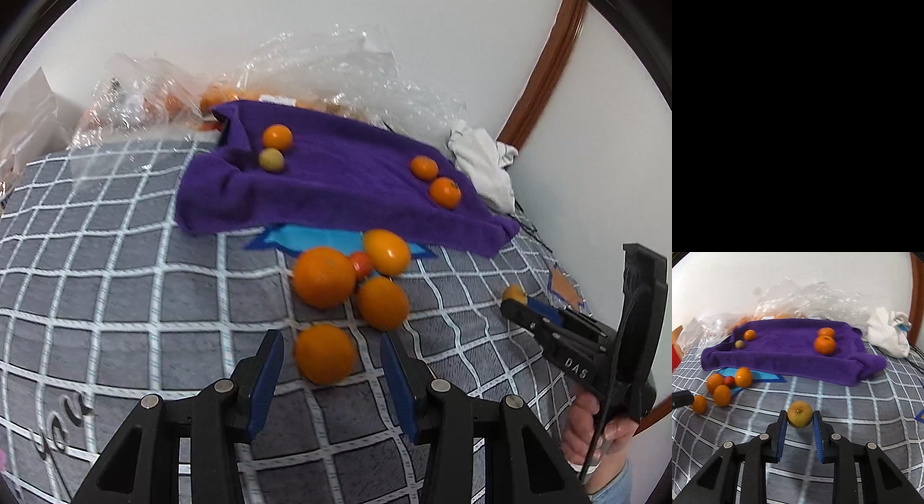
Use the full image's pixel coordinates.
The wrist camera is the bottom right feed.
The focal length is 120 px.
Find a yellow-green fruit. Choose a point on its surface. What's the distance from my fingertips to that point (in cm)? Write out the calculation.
Where the fingertips would meet: at (800, 416), depth ≈ 12.9 cm
Yellow-green fruit: at (800, 414), depth ≈ 10.8 cm
Ahead = object depth − fingertip depth = 10.8 − 12.9 = -2.1 cm
Right of the fingertips ≈ -0.1 cm
Down from the fingertips ≈ -0.8 cm
Total distance = √(ahead² + right² + down²) = √((-2.1)² + (-0.1)² + (-0.8)²) = 2.2 cm
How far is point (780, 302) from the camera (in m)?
0.384
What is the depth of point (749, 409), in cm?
16.1
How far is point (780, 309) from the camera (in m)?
0.397
